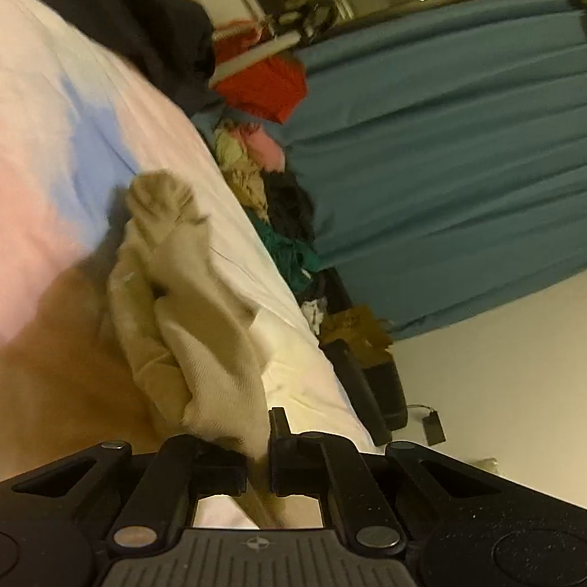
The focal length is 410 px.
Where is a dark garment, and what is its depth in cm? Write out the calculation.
Location: (289, 205)
Edge pixels: (284, 172), (295, 239)
Apparent size = √((295 − 284)² + (239 − 172)²) = 68 px
True size ≈ 26.8 cm
Distance from the camera = focal length × true size ÷ apparent size = 410 × 26.8 ÷ 68 = 161.6 cm
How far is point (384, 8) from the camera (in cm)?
139.3
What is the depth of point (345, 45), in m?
1.319
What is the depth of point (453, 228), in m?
1.879
